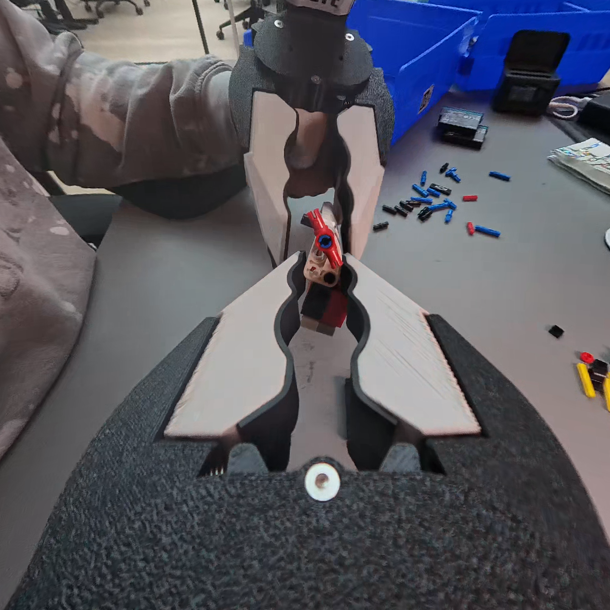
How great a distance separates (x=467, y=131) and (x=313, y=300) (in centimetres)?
39.1

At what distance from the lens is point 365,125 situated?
0.173 meters

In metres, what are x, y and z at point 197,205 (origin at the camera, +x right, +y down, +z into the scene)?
(-0.109, -0.104, 0.316)

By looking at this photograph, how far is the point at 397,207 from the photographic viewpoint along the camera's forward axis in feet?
1.014

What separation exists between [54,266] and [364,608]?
11.52 inches

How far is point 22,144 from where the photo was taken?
0.274 meters

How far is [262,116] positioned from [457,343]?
6.08 inches

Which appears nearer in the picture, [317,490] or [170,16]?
[317,490]

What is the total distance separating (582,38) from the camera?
42.0 centimetres

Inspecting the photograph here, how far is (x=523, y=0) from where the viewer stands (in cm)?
52.1

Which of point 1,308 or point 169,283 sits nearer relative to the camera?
point 1,308

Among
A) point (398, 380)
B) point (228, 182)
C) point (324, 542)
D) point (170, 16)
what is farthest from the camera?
point (170, 16)

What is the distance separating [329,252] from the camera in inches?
4.96

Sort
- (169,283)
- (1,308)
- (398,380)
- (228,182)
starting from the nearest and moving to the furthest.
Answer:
(398,380) → (1,308) → (169,283) → (228,182)

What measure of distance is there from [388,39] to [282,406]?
0.651 m

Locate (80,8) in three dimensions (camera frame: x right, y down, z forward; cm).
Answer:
(-252.4, -335.5, 342.1)

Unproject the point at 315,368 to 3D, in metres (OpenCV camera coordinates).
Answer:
(0.008, 0.044, 0.222)

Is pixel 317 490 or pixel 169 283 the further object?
pixel 169 283

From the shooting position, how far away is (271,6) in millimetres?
2871

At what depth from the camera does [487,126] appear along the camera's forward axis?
38.3cm

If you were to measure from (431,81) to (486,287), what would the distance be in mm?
307

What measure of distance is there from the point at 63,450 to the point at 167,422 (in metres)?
0.187

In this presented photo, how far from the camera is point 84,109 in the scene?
270mm
